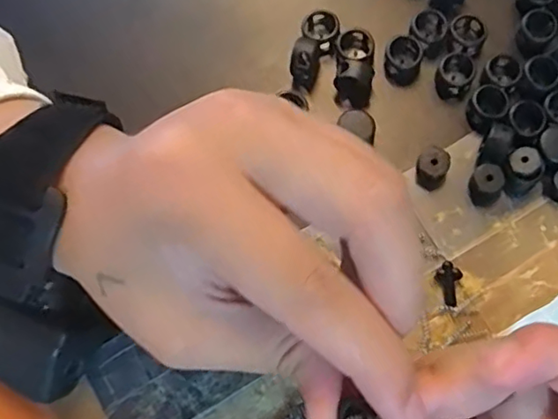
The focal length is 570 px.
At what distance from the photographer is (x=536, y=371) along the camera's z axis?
13.2 centimetres

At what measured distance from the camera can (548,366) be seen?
0.13m

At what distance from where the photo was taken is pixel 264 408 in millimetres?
225

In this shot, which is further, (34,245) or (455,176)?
(455,176)

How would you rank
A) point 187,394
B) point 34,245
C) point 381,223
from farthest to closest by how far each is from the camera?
point 187,394 > point 34,245 > point 381,223

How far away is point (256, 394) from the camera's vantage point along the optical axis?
22.6 cm

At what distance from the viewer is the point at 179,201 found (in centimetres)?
13.5

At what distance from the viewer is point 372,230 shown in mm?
130

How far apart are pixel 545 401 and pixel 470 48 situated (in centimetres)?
16.3

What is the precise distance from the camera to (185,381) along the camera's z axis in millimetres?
231

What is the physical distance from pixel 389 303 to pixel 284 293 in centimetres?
2.6

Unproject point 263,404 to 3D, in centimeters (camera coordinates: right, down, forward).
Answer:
(-0.5, 7.6, 22.5)

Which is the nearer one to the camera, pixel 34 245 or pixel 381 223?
pixel 381 223

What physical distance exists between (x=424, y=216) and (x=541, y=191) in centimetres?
5.3

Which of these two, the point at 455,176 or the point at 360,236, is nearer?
the point at 360,236

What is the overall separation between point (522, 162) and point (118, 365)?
0.596ft

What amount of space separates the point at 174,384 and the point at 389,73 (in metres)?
0.16

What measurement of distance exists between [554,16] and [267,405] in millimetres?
212

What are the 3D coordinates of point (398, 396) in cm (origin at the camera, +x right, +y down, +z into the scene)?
(2.8, 4.4, 13.2)

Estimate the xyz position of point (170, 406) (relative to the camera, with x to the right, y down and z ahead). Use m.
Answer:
(-0.041, 0.076, 0.229)

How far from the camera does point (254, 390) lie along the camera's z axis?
8.93 inches

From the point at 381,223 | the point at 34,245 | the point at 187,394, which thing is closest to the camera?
the point at 381,223

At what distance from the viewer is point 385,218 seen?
129mm
